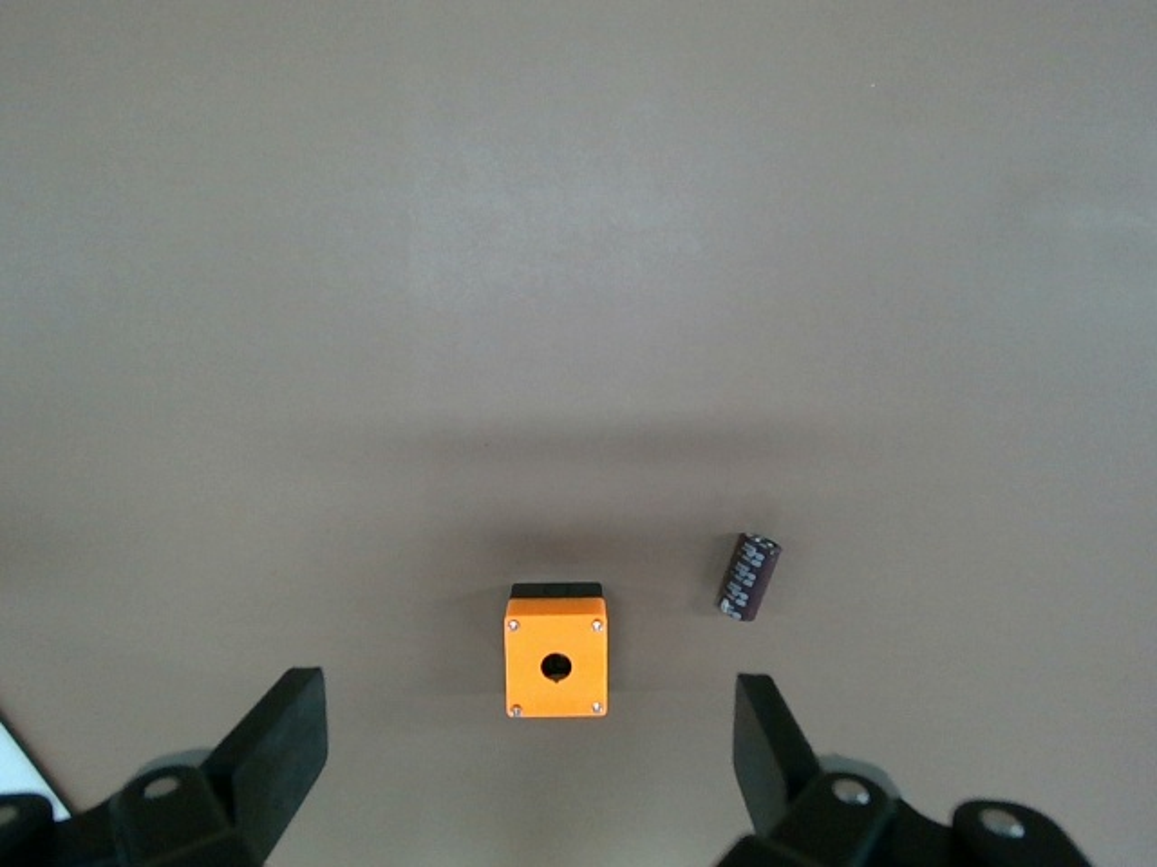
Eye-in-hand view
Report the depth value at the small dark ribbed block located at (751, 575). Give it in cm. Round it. I'd say 52 centimeters.
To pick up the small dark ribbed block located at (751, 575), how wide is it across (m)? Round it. Looks like 0.03 meters.
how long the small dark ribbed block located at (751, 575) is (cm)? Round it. It comes to about 6 centimeters.
